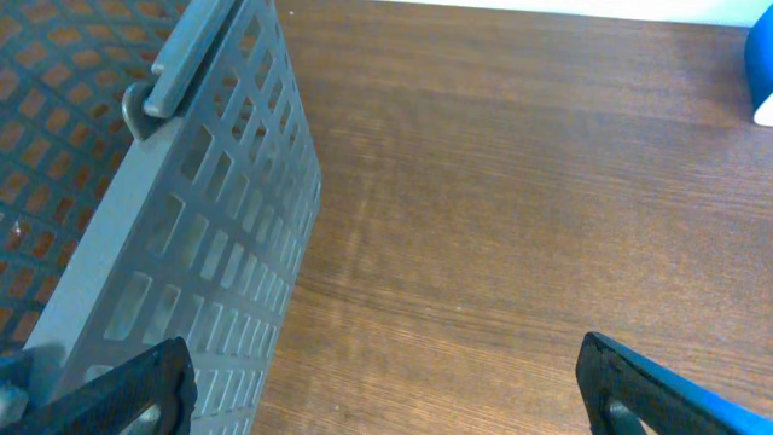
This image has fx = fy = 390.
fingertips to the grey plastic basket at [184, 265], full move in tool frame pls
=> left: 3.8 in; down: 1.2 in; forward: 3.4 in
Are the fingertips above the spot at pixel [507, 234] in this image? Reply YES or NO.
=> NO
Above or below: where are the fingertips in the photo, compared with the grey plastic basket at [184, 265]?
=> below
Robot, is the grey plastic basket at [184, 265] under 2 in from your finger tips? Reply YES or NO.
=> NO
